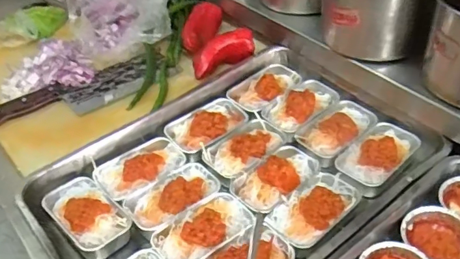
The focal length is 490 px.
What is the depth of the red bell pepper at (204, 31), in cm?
90.1
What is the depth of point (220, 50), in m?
0.813
